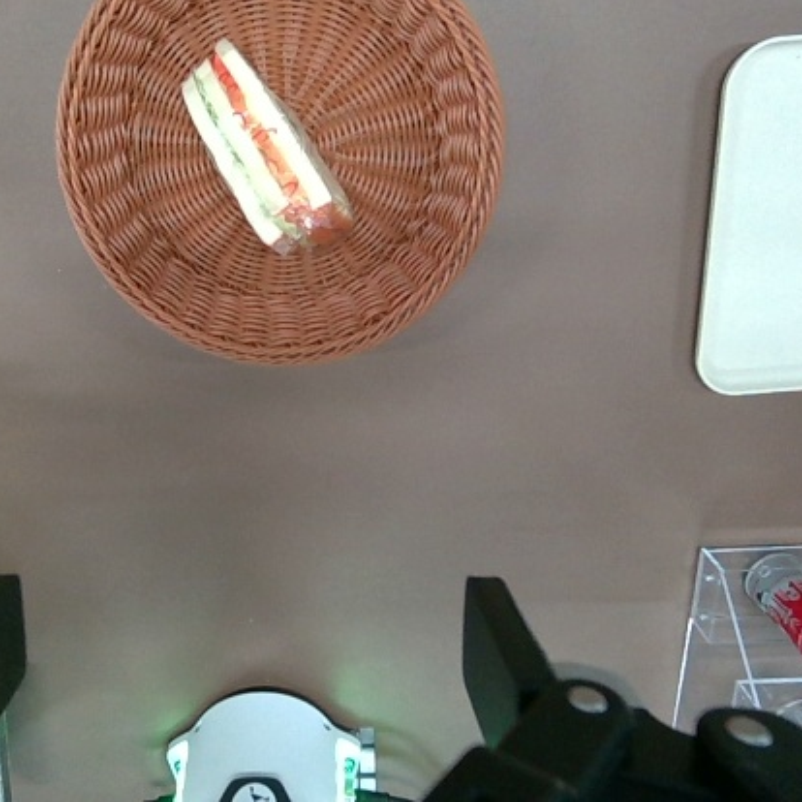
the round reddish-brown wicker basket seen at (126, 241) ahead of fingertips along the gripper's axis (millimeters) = 387
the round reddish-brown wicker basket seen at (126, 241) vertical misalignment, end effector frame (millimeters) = up by 65
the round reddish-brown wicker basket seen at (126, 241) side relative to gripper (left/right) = left
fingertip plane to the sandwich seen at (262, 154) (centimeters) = 31
